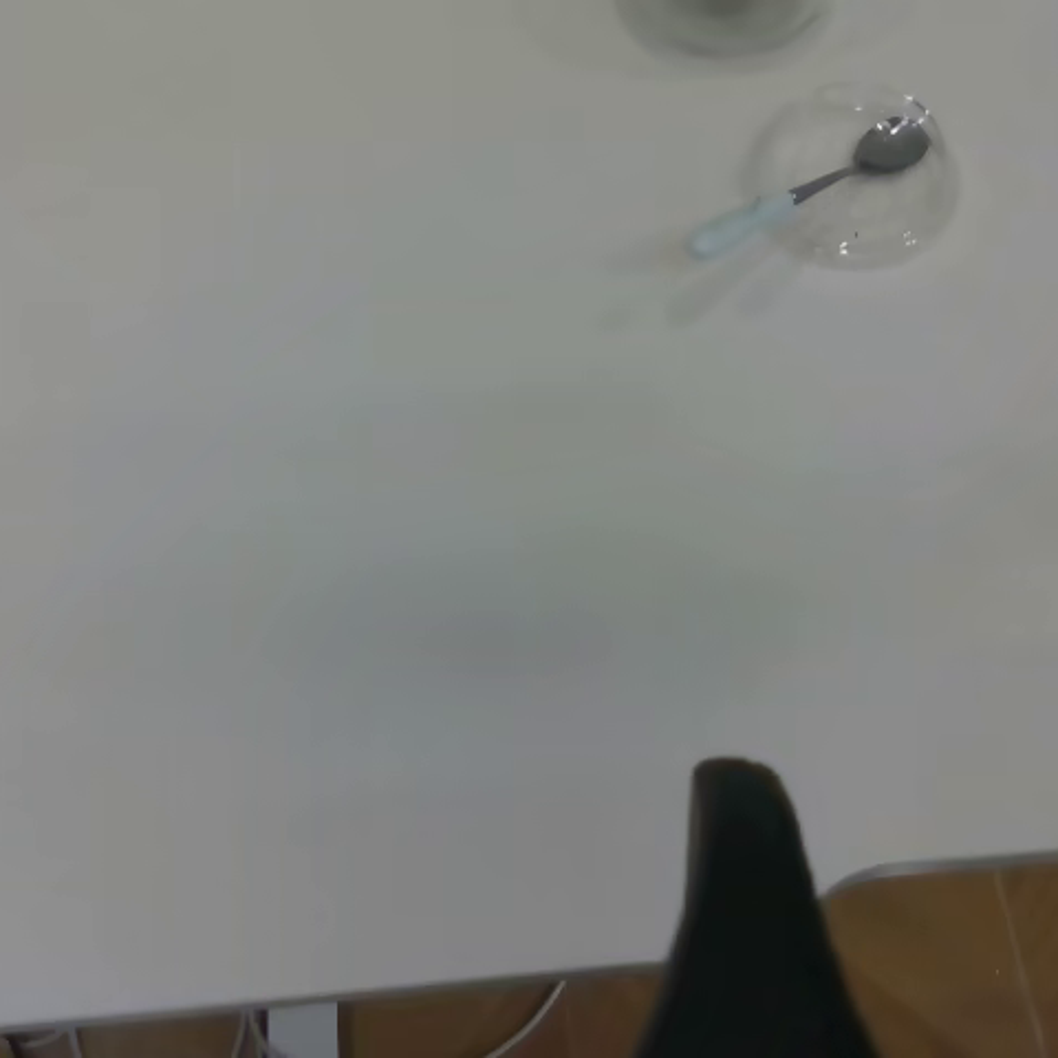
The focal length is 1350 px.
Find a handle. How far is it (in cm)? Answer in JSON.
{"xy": [713, 241], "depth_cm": 56.9}
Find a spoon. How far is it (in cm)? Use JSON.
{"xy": [893, 144], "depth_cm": 58.4}
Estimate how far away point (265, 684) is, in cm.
49.1
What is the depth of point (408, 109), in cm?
60.5
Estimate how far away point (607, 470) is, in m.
0.52
